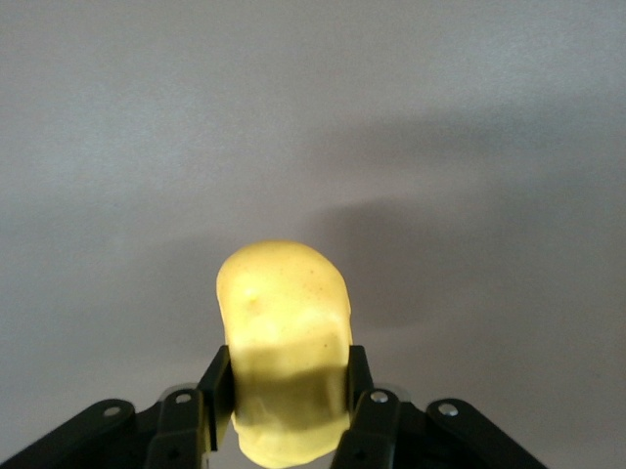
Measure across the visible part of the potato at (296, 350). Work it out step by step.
Real size ≈ 4.5 cm
Edge pixels: (231, 359), (350, 344)
Apparent size = √((350 − 231)² + (359 − 344)²) = 120 px
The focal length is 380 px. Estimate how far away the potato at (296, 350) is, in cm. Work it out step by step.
Distance = focal length × real size / apparent size = 380 × 4.5 / 120 = 14.2 cm
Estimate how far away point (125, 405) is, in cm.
11.2
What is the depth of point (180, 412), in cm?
10.9
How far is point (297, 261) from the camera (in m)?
0.15
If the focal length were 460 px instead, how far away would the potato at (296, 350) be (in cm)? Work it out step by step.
Distance = focal length × real size / apparent size = 460 × 4.5 / 120 = 17.2 cm
